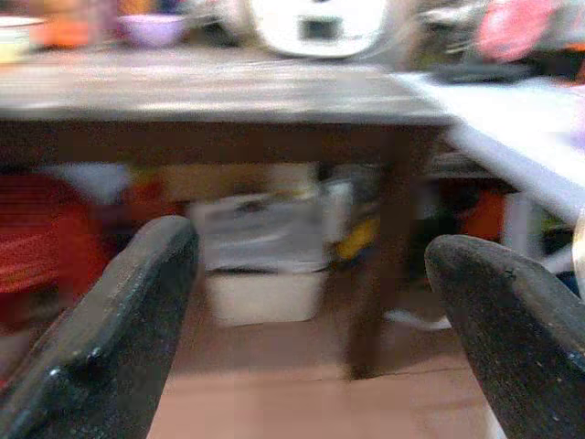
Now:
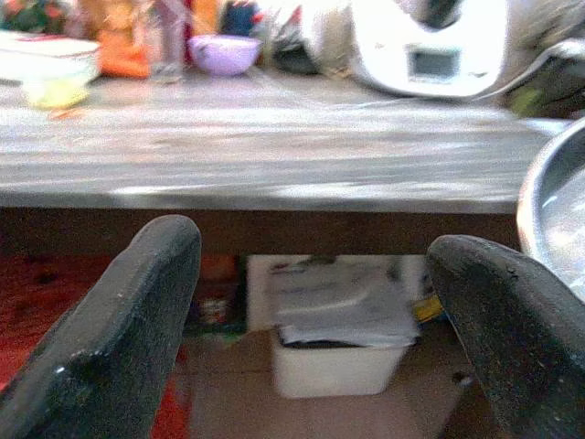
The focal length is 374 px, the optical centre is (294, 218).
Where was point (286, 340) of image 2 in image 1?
[218, 267]
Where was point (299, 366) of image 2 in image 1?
[233, 292]
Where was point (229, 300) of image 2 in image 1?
hidden
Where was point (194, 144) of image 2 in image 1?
[95, 83]
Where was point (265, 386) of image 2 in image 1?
[211, 315]
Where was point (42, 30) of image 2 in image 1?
out of view
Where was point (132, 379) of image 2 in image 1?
on the gripper
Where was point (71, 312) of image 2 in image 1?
on the gripper
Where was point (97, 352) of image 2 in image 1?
on the gripper
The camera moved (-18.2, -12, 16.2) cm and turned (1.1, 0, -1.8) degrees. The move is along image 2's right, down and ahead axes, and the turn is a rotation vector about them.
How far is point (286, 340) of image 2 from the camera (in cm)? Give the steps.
Same point in image 1: (218, 267)
Lens distortion: small
With the camera's turn undone = (218, 267) rotated by (-1.1, 0, 1.8) degrees = (216, 272)
Parallax in x = 216 − 286 = -70 px
Pixels from centre = 216 − 294 = -78 px
Depth = (focal length × move right − pixels from centre × move ahead) ÷ parallax = (374 × (-18.2) − (-78) × 16.2) ÷ (-70) = (-6806.8 − (-1263.6)) ÷ (-70) = -5543.2 ÷ (-70) = 79.2 cm
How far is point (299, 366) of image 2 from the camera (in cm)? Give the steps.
Same point in image 1: (233, 292)
Lens distortion: small
With the camera's turn undone = (233, 292) rotated by (-1.1, 0, 1.8) degrees = (230, 298)
Parallax in x = 230 − 299 = -69 px
Pixels from centre = 230 − 294 = -64 px
Depth = (focal length × move right − pixels from centre × move ahead) ÷ parallax = (374 × (-18.2) − (-64) × 16.2) ÷ (-69) = (-6806.8 − (-1036.8)) ÷ (-69) = -5770 ÷ (-69) = 83.6 cm
